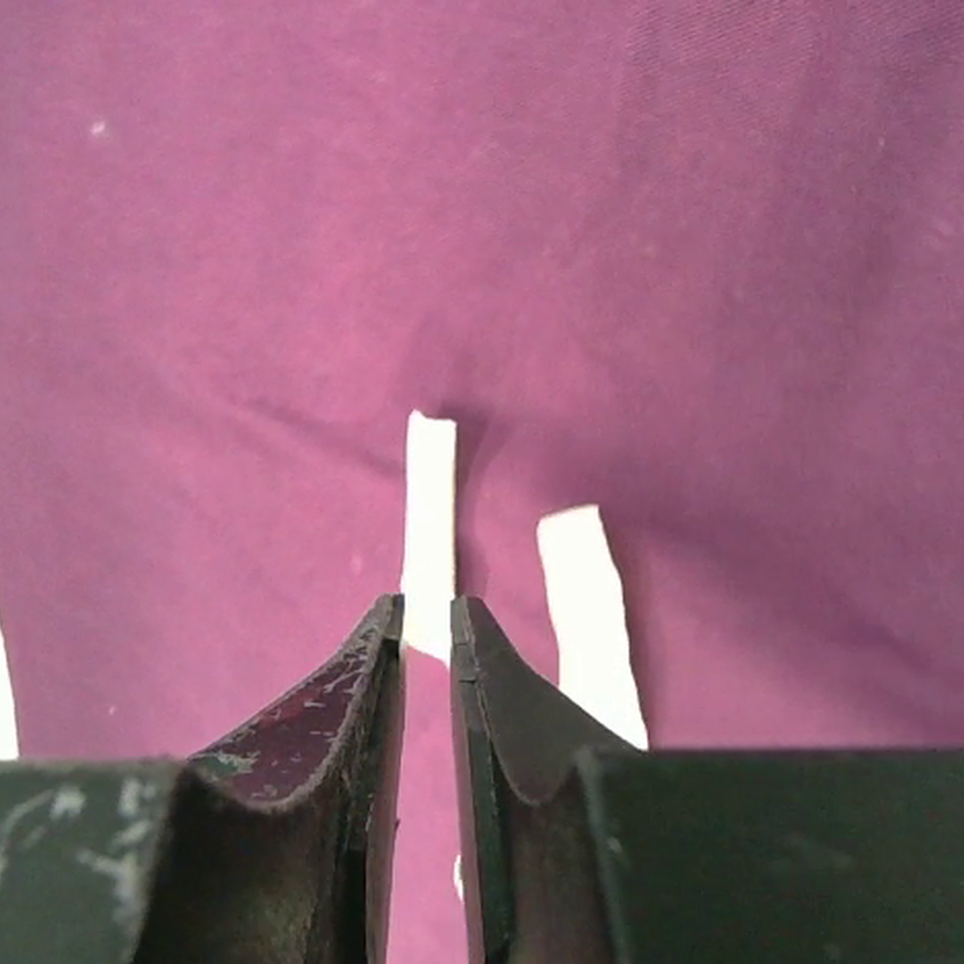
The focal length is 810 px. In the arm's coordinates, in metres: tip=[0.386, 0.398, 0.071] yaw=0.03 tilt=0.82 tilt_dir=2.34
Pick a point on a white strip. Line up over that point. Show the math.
White strip: pixel (584, 590)
Where the gripper would land: (547, 542)
Error right in the image ~ 0.010 m
Error up in the image ~ -0.010 m
Image right, in the arm's axes = (cos(yaw), sin(yaw)) = (cos(0.03), sin(0.03)) = (1.000, 0.030)
Image up, in the arm's axes = (-sin(yaw), cos(yaw)) = (-0.030, 1.000)
Move = error right * image right + error up * image up = 0.010 * (1.000, 0.030) + (-0.010) * (-0.030, 1.000) = (0.010, -0.010) m
Goal = tip + move = (0.386, 0.398) + (0.010, -0.010) = (0.396, 0.388) m
Distance to move = sqrt(0.010**2 + (-0.010)**2) = 0.014 m
Already lined up (within 0.02 m)? 0.014 < 0.02, so yes
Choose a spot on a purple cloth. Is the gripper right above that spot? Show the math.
Purple cloth: pixel (740, 272)
Where the gripper would land: (547, 542)
Error right in the image ~ 0.036 m
Error up in the image ~ 0.061 m
Image right, in the arm's axes = (cos(yaw), sin(yaw)) = (cos(0.03), sin(0.03)) = (1.000, 0.030)
Image up, in the arm's axes = (-sin(yaw), cos(yaw)) = (-0.030, 1.000)
Move = error right * image right + error up * image up = 0.036 * (1.000, 0.030) + 0.061 * (-0.030, 1.000) = (0.034, 0.062) m
Goal = tip + move = (0.386, 0.398) + (0.034, 0.062) = (0.420, 0.460) m
Distance to move = sqrt(0.034**2 + 0.062**2) = 0.071 m
Lined up (within 0.02 m)? 0.071 >= 0.02, so no
